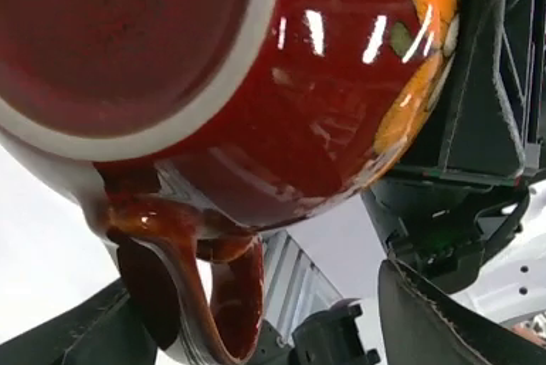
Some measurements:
Prompt: Sideways distance, fingertips to the small dark red mug (cm)?
Response: left: 0.9 cm

